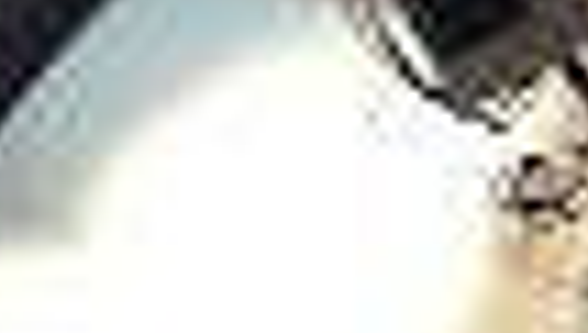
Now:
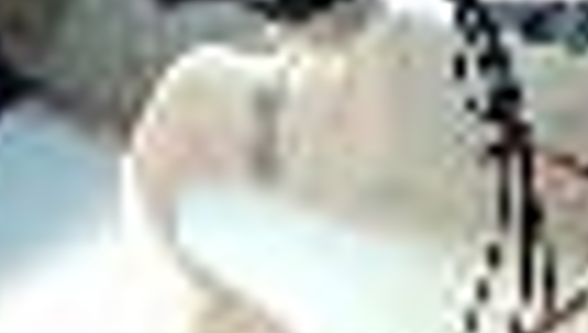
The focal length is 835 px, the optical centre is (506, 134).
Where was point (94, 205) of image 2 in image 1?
[262, 28]
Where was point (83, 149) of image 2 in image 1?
out of view
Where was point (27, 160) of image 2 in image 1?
out of view
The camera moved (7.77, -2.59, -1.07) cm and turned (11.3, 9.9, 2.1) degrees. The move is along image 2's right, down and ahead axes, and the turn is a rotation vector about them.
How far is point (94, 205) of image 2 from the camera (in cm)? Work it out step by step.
Match in image 1: (262, 28)
Lens distortion: too large to triangulate
Depth ≈ 264.0 cm
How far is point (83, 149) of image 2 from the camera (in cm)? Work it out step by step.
Match in image 1: out of view, so can't triangulate
Depth ≈ 285.9 cm
